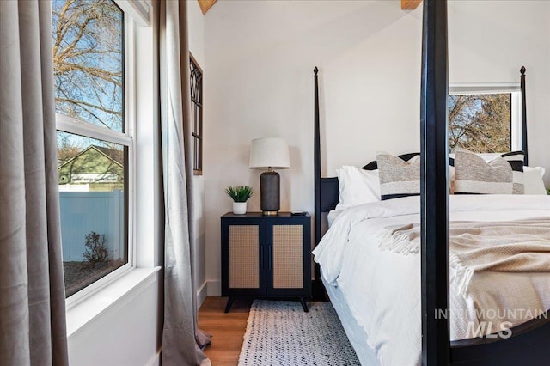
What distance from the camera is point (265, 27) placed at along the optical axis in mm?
3027

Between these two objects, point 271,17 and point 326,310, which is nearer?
point 326,310

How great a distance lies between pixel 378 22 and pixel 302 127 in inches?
49.3

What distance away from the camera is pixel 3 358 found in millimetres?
591

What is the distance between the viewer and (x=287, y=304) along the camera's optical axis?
2.68 meters

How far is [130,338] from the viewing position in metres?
1.40

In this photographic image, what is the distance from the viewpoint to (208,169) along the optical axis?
299 cm

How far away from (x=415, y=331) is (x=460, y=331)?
0.12 meters

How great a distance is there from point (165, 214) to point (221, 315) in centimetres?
118

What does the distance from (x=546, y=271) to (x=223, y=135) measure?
99.3 inches

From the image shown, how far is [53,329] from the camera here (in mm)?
758

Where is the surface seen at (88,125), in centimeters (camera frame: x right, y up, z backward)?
(-74, 23, -129)

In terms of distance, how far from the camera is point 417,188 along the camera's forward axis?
8.08ft

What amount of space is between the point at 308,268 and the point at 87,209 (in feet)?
5.70

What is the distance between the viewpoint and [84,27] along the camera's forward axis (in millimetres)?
1322

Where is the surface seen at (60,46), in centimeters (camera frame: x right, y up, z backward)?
(-77, 49, -116)

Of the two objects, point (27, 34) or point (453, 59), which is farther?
point (453, 59)

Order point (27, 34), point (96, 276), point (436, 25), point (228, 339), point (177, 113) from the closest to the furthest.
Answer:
point (27, 34) < point (436, 25) < point (96, 276) < point (177, 113) < point (228, 339)

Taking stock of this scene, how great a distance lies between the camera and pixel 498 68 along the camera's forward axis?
3090 millimetres

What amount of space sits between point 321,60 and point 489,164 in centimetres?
167

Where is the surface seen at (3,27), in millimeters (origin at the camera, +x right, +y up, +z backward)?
(-506, 289, -602)

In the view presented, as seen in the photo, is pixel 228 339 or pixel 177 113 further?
pixel 228 339

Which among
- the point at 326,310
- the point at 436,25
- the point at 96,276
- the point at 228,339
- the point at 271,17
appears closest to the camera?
the point at 436,25
